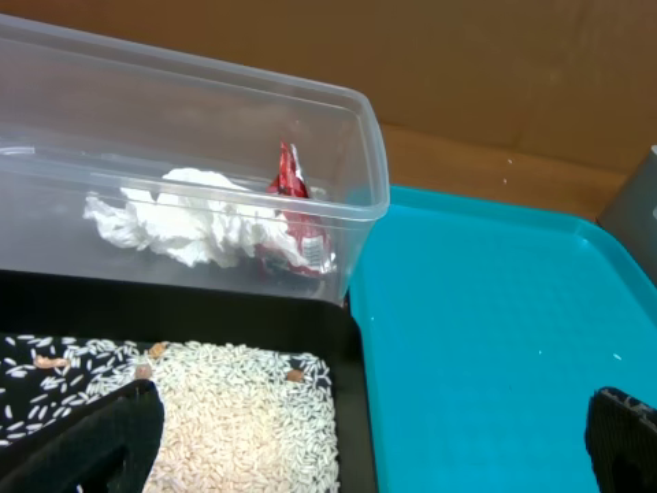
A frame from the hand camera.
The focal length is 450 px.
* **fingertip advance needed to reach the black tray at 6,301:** 13 cm
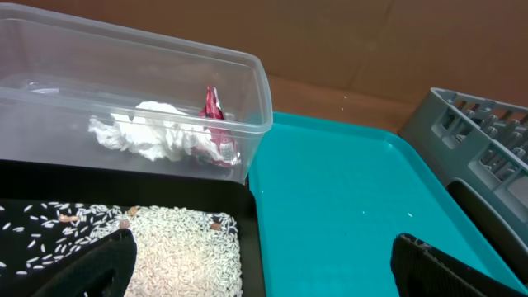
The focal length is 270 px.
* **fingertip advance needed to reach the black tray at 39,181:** 13 cm
